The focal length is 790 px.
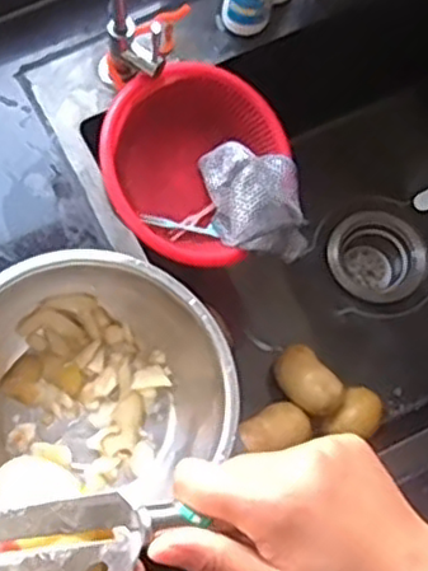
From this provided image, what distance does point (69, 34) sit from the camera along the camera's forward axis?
701 millimetres

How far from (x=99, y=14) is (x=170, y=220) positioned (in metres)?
0.194

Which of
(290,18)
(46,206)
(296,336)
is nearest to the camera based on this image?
(46,206)

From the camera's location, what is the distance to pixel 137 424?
1.929 feet

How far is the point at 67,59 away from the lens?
69.0 cm

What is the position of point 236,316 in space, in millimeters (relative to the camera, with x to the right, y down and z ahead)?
(36, 52, 1342)

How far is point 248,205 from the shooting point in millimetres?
667

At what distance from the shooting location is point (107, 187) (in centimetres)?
64.1

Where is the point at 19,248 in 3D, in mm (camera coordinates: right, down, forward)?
(-158, -30, 629)

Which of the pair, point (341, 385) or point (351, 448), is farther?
point (341, 385)

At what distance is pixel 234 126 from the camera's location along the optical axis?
2.346 feet

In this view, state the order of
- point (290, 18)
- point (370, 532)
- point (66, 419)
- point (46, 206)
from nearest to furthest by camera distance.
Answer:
point (370, 532)
point (66, 419)
point (46, 206)
point (290, 18)

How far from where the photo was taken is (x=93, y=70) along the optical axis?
0.689 metres

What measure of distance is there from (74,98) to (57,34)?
6.9 cm

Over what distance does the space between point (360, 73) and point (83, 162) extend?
498 millimetres

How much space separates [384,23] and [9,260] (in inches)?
22.45

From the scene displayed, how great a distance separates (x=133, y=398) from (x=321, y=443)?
0.815ft

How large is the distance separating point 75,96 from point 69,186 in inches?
3.36

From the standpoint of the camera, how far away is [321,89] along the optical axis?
1.064 metres

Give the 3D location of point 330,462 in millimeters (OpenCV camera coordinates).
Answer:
(51, 79, 360)

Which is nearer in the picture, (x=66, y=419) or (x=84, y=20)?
(x=66, y=419)

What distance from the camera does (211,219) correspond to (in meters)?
0.725
